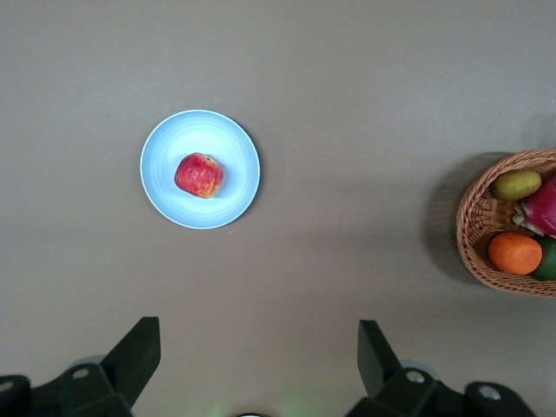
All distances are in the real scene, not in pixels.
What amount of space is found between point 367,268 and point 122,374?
557 mm

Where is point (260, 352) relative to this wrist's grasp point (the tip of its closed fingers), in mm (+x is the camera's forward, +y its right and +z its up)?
(493, -30, -212)

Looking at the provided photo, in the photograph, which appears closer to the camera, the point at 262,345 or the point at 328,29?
the point at 328,29

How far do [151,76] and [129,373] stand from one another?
0.538 metres

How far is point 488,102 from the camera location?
1.872ft

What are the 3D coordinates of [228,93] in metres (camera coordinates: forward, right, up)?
(0.559, -0.088, 0.198)

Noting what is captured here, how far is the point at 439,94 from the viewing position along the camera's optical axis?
566mm

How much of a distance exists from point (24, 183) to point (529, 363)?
40.04 inches

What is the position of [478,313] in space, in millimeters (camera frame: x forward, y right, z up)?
(650, 385, -197)

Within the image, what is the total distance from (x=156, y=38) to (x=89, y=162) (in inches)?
9.33

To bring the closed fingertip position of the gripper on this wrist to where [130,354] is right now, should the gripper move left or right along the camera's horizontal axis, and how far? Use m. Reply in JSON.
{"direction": "left", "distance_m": 0.044}

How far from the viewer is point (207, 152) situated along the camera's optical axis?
571mm

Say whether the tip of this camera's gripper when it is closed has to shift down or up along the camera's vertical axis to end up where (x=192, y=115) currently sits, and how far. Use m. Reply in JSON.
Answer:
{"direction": "up", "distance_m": 0.220}

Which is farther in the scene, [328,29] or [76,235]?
[76,235]

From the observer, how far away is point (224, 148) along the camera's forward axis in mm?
569

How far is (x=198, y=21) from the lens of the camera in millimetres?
535

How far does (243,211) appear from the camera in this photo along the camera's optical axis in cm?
57.4

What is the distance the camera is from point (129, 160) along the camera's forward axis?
22.75 inches

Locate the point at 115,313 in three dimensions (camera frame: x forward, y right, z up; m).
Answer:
(0.635, -0.314, -0.192)

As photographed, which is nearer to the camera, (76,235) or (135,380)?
(135,380)

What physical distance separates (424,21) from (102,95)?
544 millimetres

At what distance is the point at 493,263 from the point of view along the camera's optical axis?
0.585 m

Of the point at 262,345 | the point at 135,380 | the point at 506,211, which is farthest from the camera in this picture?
the point at 262,345

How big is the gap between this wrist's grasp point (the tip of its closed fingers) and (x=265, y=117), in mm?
461

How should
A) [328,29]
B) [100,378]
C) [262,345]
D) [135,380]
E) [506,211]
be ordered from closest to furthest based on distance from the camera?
[100,378], [135,380], [328,29], [506,211], [262,345]

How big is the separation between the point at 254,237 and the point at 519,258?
44.3 centimetres

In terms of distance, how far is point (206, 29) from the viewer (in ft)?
1.767
